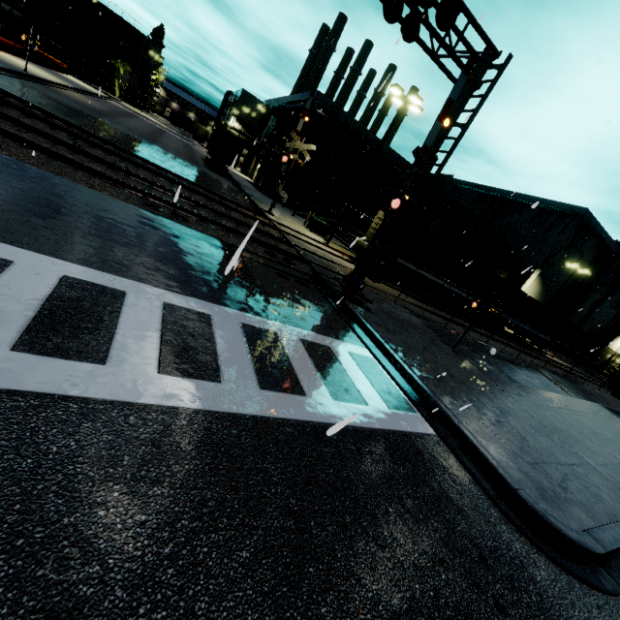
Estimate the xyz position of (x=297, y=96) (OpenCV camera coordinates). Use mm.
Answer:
(-1299, -22911, 33250)

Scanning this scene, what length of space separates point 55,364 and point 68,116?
1986 centimetres

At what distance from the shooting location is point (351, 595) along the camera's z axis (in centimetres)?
271

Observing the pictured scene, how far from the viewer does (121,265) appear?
224 inches

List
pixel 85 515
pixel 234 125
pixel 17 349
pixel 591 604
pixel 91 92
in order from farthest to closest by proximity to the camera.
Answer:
1. pixel 234 125
2. pixel 91 92
3. pixel 591 604
4. pixel 17 349
5. pixel 85 515

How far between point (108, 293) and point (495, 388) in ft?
36.6

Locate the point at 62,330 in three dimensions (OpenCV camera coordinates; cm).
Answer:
(-294, 25, 368)

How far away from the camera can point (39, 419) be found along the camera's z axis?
269 cm

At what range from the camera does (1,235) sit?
468cm

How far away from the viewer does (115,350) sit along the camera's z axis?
3830mm

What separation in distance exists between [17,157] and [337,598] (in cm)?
1102

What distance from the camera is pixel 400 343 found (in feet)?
30.8

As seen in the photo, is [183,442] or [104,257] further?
[104,257]

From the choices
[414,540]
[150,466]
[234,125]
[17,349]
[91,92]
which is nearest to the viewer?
[150,466]

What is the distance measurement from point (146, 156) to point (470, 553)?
21.7 metres

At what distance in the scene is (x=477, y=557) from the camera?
382 centimetres

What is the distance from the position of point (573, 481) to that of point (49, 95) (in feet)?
103

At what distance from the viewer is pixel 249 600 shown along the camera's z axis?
2.33 metres

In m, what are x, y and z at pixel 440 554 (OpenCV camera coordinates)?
(1.51, 2.83, 3.58)

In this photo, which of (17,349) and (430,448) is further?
(430,448)

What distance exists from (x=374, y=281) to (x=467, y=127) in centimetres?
606

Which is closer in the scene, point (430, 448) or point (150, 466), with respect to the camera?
point (150, 466)

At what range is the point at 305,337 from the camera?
22.9ft
